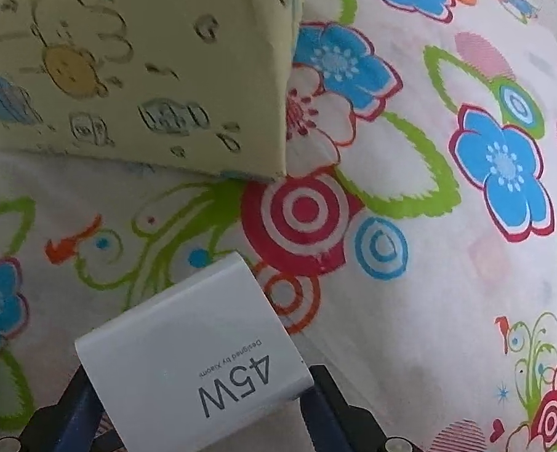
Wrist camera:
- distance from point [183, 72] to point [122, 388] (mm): 90
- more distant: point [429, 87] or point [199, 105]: point [429, 87]
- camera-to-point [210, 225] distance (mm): 155
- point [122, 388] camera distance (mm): 88
